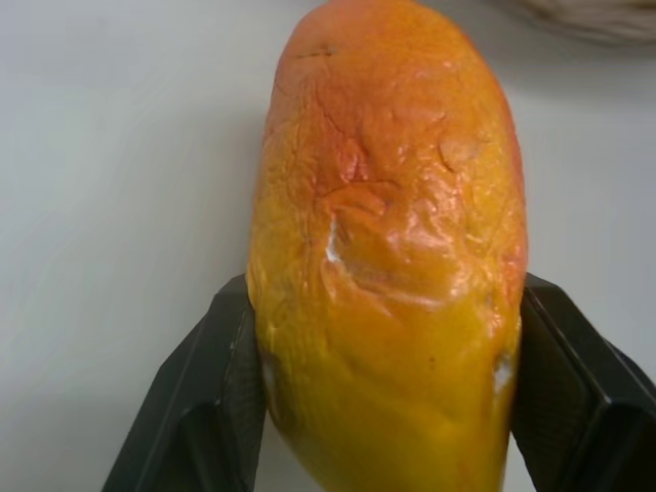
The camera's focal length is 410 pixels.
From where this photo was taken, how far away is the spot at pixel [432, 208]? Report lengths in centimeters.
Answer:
6.1cm
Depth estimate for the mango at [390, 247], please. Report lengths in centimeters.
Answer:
5.9cm
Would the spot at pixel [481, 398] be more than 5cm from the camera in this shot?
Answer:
yes
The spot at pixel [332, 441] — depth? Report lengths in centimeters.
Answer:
6.2cm
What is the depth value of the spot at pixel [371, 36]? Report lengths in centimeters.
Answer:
7.3cm
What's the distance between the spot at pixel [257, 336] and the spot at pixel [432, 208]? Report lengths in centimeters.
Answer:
3.6cm
